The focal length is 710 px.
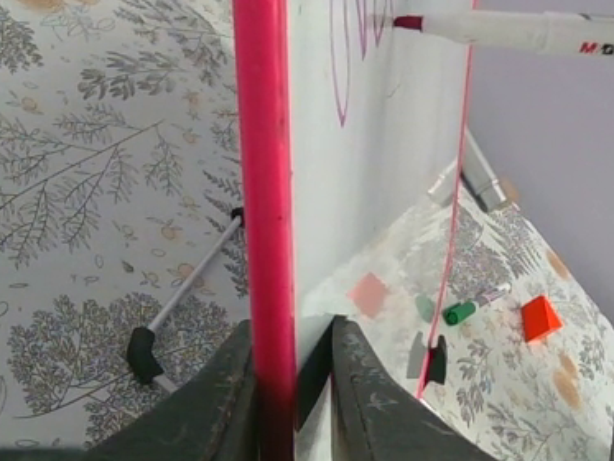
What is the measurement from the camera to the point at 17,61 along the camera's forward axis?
374mm

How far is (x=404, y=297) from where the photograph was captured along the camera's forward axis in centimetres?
23.3

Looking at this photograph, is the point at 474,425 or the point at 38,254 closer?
the point at 38,254

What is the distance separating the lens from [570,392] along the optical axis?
0.629 metres

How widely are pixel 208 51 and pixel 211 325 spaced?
24.5 centimetres

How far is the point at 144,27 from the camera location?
0.485 meters

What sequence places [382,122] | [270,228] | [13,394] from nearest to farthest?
1. [270,228]
2. [382,122]
3. [13,394]

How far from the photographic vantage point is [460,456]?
7.8 cm

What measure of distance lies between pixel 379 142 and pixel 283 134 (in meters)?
0.078

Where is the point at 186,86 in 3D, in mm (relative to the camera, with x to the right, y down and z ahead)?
(-81, -97, 478)

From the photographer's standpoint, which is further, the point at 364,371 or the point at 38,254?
the point at 38,254

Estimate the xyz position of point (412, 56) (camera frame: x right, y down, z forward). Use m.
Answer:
(0.030, -0.049, 0.200)

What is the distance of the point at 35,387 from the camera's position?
273 millimetres

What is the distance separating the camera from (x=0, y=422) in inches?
10.05

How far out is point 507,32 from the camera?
0.172 m

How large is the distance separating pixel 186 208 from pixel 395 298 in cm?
21.4

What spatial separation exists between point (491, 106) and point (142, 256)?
60.3 cm

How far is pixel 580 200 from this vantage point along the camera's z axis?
2.757 feet

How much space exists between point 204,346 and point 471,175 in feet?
1.545

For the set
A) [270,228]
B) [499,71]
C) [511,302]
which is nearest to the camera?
[270,228]

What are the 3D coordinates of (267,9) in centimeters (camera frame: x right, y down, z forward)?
(-0.5, -2.7, 8.6)

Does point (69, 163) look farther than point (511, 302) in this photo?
No
